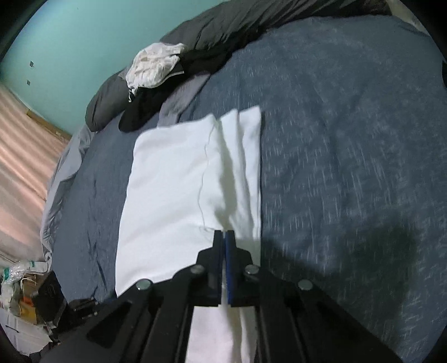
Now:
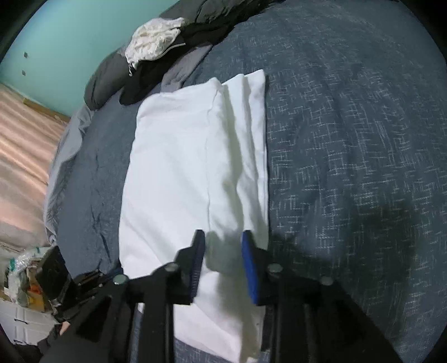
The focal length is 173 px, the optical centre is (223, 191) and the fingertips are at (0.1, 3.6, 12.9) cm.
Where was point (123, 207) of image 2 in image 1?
[120, 237]
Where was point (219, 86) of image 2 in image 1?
[215, 122]
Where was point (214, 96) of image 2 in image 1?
[211, 131]
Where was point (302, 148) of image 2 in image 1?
[297, 194]
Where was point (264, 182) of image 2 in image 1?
[257, 229]
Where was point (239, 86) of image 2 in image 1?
[234, 125]
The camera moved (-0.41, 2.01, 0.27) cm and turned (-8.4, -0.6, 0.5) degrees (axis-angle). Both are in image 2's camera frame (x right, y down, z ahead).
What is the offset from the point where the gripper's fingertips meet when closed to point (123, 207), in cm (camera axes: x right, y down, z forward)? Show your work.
Same point in image 1: (120, 237)
Lens distortion: too large to triangulate
Depth by eye ≈ 22.1 cm
Right of the camera ≈ -14.6 cm
Down from the camera ≈ 2.2 cm
Offset = (right, down, depth) − fingertips = (-14.6, 2.2, 22.1) − (0.1, 3.6, 12.9) = (-14.7, -1.4, 9.2) cm
Is that point where the fingertips would close? no
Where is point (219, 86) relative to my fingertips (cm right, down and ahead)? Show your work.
Same point in image 1: (215, 122)
Lens distortion: too large to triangulate
Depth by eye ≈ 18.8 cm
Right of the camera ≈ -0.5 cm
Down from the camera ≈ -13.3 cm
Offset = (right, down, depth) − fingertips = (-0.5, -13.3, 18.8) − (0.1, 3.6, 12.9) = (-0.6, -16.9, 5.9) cm
Is that point where the fingertips would close? no
